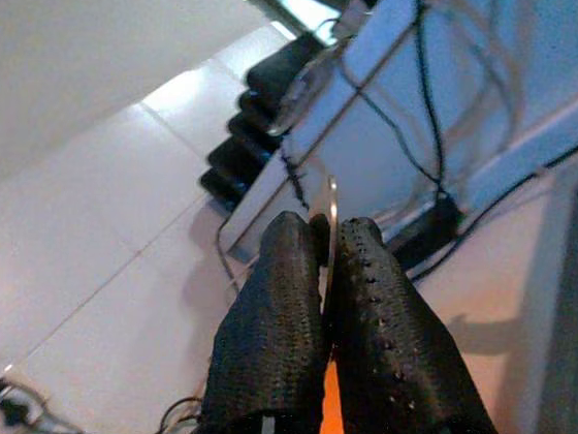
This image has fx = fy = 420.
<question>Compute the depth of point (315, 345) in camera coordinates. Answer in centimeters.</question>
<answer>6.2 centimeters, roughly.</answer>
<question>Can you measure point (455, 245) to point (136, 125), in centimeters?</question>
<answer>I get 76.9 centimeters.</answer>
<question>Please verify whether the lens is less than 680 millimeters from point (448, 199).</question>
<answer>Yes.</answer>
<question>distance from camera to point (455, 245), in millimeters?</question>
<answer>461 millimeters.</answer>
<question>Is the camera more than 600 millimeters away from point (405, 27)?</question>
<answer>No.</answer>
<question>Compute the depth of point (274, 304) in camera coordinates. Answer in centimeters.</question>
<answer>Point (274, 304) sits about 6.6 centimeters away.</answer>
